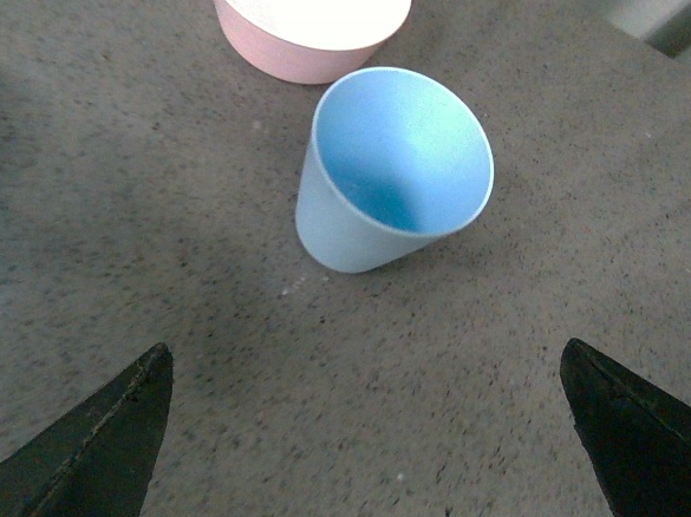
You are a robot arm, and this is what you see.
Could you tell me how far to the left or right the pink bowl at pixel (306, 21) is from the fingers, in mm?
Something like 22 mm to the left.
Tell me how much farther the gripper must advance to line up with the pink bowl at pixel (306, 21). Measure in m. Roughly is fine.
Something like 0.26 m.
